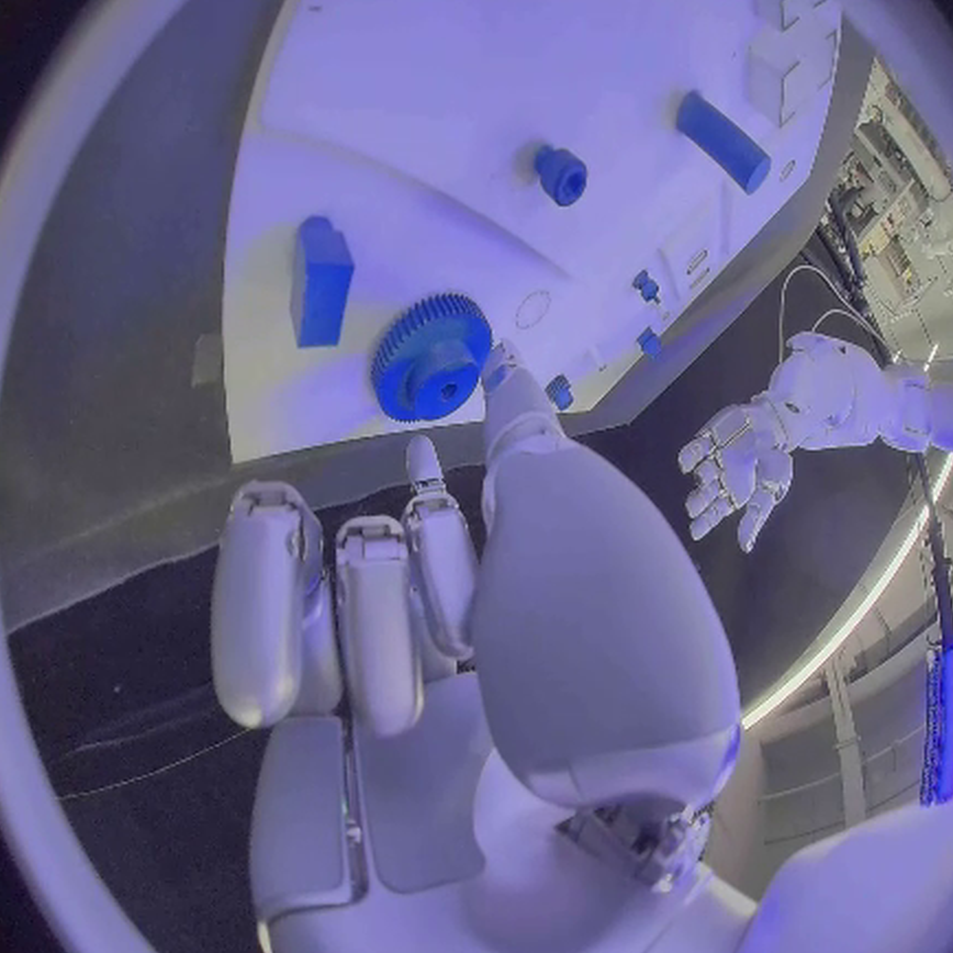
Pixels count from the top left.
The blue gear at (429, 361) lies at roughly 0.119 metres from the camera.
The physical width of the blue gear at (429, 361) comes out to 0.057 metres.
